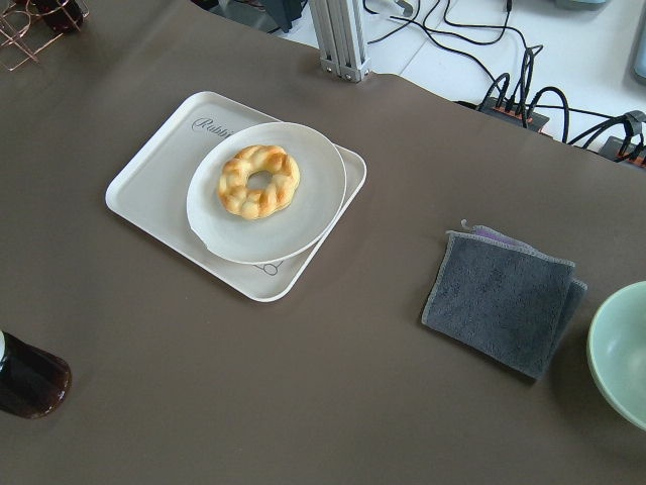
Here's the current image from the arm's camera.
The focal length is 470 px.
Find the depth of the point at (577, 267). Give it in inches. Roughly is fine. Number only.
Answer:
19
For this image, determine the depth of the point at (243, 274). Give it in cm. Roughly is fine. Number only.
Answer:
54
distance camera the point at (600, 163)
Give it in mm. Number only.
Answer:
525
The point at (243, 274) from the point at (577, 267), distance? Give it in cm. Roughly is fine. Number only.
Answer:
36
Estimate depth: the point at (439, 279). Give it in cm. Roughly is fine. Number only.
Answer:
49
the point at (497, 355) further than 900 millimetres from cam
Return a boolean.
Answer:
false
